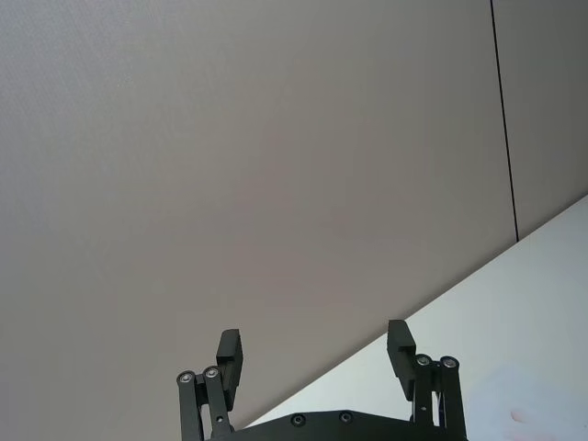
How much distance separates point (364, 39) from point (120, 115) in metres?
0.293

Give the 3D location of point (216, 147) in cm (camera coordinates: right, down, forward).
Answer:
(-8.1, -7.9, 38.1)

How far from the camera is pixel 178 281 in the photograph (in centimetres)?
39.1

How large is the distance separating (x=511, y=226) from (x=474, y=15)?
348 mm

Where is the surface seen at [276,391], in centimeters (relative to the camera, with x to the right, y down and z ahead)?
(-2.3, 22.5, 47.7)

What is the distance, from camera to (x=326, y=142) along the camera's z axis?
437 millimetres

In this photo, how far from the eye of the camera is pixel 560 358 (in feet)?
1.324

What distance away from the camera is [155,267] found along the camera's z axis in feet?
1.238

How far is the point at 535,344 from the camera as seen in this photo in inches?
16.81

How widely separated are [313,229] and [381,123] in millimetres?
164

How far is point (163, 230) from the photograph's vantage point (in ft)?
1.226

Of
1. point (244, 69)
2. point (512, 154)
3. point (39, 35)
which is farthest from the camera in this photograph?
point (512, 154)

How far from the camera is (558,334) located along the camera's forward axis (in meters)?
0.431

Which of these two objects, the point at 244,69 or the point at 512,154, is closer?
the point at 244,69

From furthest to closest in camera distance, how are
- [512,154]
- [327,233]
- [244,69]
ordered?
[512,154], [327,233], [244,69]

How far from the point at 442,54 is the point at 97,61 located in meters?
0.426

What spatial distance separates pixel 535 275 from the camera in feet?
1.759

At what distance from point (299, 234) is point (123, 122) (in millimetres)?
226

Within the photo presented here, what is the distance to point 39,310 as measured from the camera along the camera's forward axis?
0.339 meters

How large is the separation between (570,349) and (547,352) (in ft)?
0.079

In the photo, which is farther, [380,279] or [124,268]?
[380,279]

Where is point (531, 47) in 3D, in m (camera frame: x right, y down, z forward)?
(0.378, -0.277, 0.567)

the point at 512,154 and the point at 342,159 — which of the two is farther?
the point at 512,154
